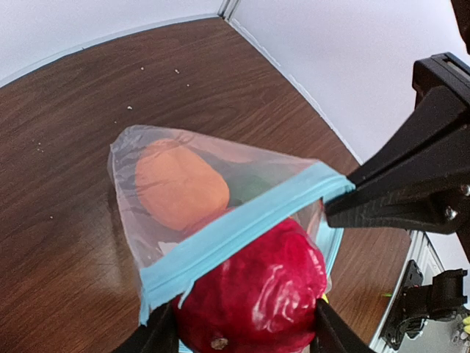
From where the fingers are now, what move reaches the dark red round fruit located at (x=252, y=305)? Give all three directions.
To get to the dark red round fruit located at (x=252, y=305): 0.2 cm right, 2.4 cm up and 1.5 cm back.
